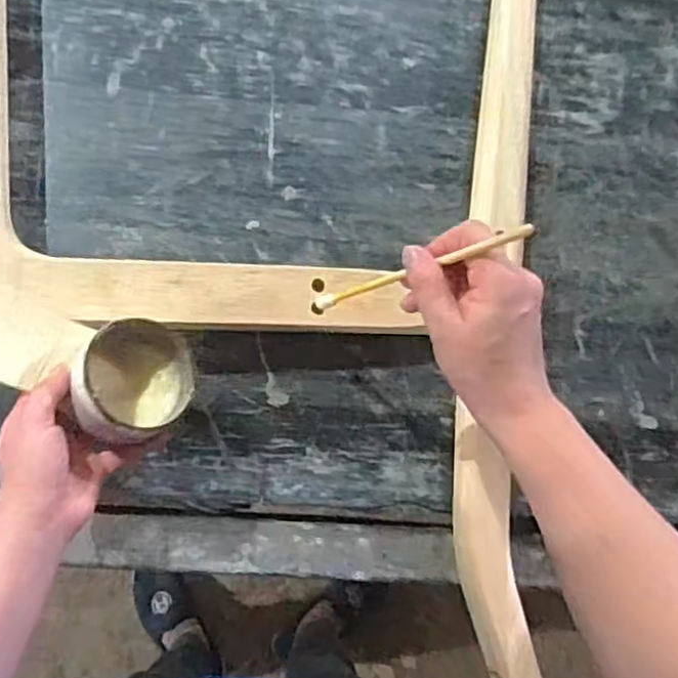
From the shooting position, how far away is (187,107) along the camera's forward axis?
2.112ft

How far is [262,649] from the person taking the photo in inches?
47.36

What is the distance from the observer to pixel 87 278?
0.548m

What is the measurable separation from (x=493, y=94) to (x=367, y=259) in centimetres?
18.6

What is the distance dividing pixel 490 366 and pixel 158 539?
1.051ft

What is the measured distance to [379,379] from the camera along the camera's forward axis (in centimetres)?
62.8

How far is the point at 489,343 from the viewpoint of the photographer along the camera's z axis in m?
0.420

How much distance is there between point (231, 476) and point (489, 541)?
0.708 ft

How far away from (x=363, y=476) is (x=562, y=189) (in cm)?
32.3

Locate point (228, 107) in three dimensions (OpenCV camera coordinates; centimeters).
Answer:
(-10.2, -20.9, 65.2)

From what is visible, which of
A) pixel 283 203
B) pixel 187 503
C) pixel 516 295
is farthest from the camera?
pixel 283 203

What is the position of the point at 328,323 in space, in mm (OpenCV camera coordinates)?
(-11, -12, 595)

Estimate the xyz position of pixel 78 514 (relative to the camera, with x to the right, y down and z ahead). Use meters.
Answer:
(-0.173, 0.116, 0.455)

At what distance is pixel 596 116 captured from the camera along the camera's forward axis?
2.342 feet

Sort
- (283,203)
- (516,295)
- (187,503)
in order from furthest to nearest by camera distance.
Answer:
(283,203) > (187,503) > (516,295)

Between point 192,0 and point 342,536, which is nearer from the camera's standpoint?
point 342,536

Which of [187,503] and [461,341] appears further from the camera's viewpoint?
[187,503]

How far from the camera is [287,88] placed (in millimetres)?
666

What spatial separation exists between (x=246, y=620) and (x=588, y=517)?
0.959 metres

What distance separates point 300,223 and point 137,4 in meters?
0.254

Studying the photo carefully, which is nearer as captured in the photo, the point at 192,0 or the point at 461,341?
the point at 461,341

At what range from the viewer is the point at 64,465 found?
45.7cm

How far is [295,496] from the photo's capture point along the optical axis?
1.952ft
